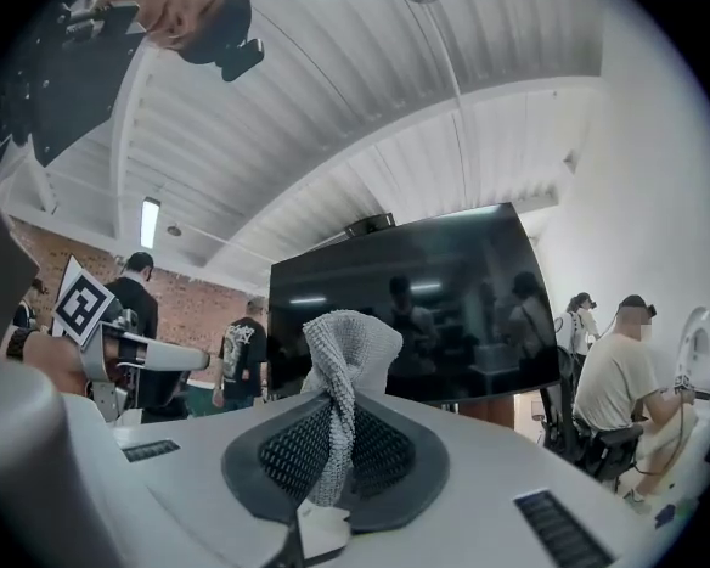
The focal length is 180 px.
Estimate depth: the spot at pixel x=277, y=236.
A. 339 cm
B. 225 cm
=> A.
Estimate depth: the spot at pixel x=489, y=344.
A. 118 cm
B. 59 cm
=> B.
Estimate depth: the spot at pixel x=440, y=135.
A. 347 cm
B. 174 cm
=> B.
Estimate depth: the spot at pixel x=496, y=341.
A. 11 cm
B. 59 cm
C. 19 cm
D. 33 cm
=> B.
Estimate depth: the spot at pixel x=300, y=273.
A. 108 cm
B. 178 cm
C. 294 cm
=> A.
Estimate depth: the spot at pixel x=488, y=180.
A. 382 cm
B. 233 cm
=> B.
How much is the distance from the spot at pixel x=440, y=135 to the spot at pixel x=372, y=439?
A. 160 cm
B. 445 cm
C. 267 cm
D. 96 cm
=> C.
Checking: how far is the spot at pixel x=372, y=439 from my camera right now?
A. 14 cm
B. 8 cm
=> B.
